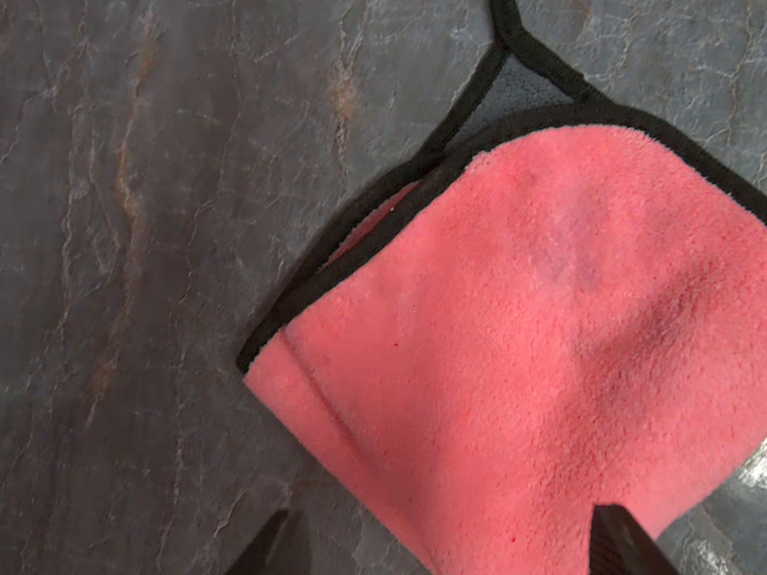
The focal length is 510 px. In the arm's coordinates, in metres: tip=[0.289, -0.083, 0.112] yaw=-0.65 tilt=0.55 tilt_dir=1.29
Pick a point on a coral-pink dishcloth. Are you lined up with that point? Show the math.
Coral-pink dishcloth: at (555, 358)
Where the gripper would land: (503, 406)
Error right in the picture ≈ 0.018 m
Error up in the picture ≈ 0.015 m
Picture right, in the arm's axes = (cos(yaw), sin(yaw)) = (cos(-0.65), sin(-0.65)) = (0.796, -0.605)
Picture up, in the arm's axes = (-sin(yaw), cos(yaw)) = (0.605, 0.796)
Move = error right * picture right + error up * picture up = 0.018 * (0.796, -0.605) + 0.015 * (0.605, 0.796) = (0.023, 0.001) m
New position = tip + move = (0.289, -0.083) + (0.023, 0.001) = (0.312, -0.082) m
Length of the move = sqrt(0.023^2 + 0.001^2) = 0.023 m
Lined up (within 0.02 m)? 0.023 >= 0.02, so no
